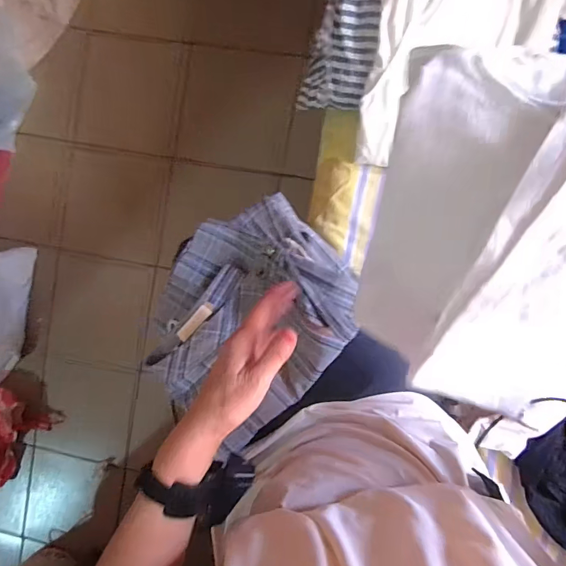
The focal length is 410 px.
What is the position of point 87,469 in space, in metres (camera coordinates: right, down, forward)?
(-0.603, 0.586, 1.210)

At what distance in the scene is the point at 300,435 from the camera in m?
0.51

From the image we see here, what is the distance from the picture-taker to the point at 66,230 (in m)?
1.17

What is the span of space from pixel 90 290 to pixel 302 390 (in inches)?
35.78

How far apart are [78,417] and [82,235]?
0.54 meters

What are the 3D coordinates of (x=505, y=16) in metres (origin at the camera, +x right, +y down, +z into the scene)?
(0.269, -0.314, 0.534)

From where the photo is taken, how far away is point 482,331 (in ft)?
0.97

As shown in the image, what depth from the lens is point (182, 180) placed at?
1.11 m

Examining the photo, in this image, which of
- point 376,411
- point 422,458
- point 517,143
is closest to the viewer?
point 517,143

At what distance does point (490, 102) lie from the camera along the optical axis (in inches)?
10.07

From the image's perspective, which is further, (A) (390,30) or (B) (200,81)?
(B) (200,81)

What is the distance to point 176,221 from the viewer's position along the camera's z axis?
3.699 ft

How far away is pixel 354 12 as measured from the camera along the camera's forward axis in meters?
0.56

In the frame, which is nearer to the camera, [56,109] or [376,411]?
[376,411]

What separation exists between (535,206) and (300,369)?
1.139 ft

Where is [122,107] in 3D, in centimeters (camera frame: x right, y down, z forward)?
(-44.7, -47.1, 119.9)

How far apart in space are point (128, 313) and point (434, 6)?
1.07 meters

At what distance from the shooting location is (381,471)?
1.335ft

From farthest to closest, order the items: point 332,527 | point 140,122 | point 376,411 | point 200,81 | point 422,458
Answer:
point 140,122, point 200,81, point 376,411, point 422,458, point 332,527

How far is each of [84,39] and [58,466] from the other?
3.892 ft

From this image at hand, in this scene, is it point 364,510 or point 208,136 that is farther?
point 208,136

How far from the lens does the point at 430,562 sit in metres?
0.27

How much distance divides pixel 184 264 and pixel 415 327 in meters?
0.36
